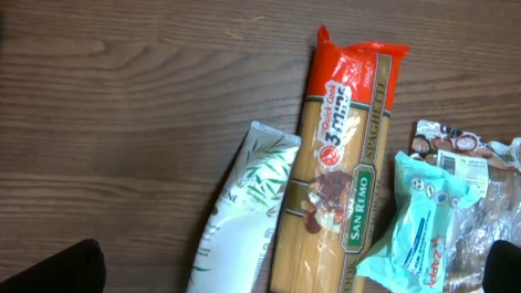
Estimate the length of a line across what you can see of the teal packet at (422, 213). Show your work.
True size ≈ 12.0 cm
Endpoints: (393, 290), (440, 169)
Size in pixels = √((440 - 393)² + (290 - 169)²) = 130 px
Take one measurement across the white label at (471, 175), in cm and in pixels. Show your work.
True size ≈ 4.4 cm
Endpoints: (443, 170), (488, 179)
Size in pixels = √((488 - 443)² + (179 - 170)²) = 46 px
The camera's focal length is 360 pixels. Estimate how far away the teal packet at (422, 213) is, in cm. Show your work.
Distance from the camera = focal length · true size / size in pixels = 360 · 12.0 / 130 = 33.2 cm
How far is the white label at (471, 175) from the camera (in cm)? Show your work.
Distance from the camera = focal length · true size / size in pixels = 360 · 4.4 / 46 = 34.4 cm
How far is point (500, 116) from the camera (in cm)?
38.4
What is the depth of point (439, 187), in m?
0.332
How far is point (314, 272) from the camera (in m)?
0.313
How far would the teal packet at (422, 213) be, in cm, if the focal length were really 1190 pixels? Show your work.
Distance from the camera = focal length · true size / size in pixels = 1190 · 12.0 / 130 = 109.8 cm
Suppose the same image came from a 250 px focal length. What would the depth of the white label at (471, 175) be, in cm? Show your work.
Distance from the camera = focal length · true size / size in pixels = 250 · 4.4 / 46 = 23.9 cm
